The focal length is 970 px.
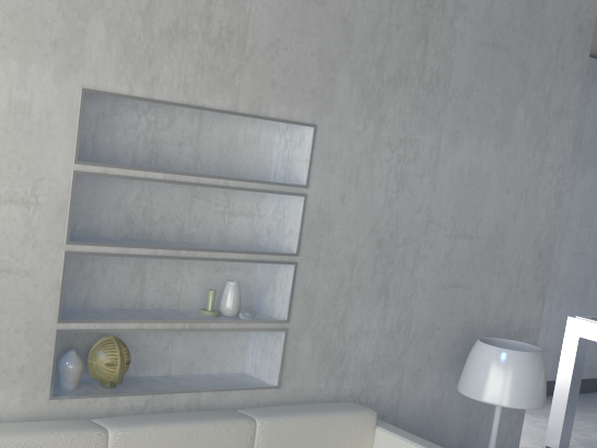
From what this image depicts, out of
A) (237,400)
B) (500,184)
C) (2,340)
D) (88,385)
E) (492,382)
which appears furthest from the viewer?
(500,184)

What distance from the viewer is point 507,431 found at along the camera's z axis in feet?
14.8

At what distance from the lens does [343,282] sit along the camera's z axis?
3737 mm

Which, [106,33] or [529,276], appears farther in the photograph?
[529,276]

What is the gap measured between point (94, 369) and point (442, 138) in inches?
66.1

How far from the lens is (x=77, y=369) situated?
3157 millimetres

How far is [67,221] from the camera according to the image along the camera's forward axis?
2.98 m

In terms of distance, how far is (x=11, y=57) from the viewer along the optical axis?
2807 mm

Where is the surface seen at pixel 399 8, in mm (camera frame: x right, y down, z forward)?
(375, -803, 3708)

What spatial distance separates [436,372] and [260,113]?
1458mm

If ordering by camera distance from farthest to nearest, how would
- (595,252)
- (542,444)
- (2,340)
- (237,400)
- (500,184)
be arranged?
(595,252)
(542,444)
(500,184)
(237,400)
(2,340)

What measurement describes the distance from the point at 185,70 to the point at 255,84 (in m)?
0.28

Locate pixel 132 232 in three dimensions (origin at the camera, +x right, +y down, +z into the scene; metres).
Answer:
(-0.58, 0.03, 3.38)

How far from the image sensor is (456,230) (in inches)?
161

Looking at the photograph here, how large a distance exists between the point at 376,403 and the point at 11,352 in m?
1.61

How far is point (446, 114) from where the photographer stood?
155 inches

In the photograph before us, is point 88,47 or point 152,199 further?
point 152,199

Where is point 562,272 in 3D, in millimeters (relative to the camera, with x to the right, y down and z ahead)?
(1952, 366, 7294)

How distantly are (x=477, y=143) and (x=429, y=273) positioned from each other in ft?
1.89

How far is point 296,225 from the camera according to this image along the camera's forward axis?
3.58 meters

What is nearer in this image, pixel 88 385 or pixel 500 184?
pixel 88 385

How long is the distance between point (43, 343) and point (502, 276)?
2156 millimetres

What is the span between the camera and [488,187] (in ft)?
13.7
